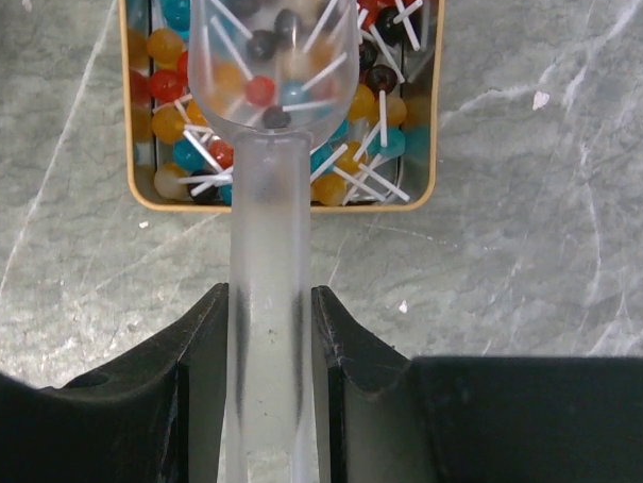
> Quick one: depth of the surface at 297,249 (centimetres)?
About 13.8 centimetres.
> how much behind the surface at 130,378 is the surface at 507,282
Measure in centimetres.
About 17.1 centimetres.
> how far away is the surface at 140,121 from the camera in this shot
Measure in centimetres.
About 17.6 centimetres.
> How far does the camera sit from the surface at 108,133 (centimetres)?
About 20.4 centimetres.
> How far does the surface at 270,180 lie from the point of view of this shot (centimetres)?
About 14.2 centimetres.
> Give the depth of the surface at 560,353 relative to the camera. Measure in centimetres.
About 25.6 centimetres.
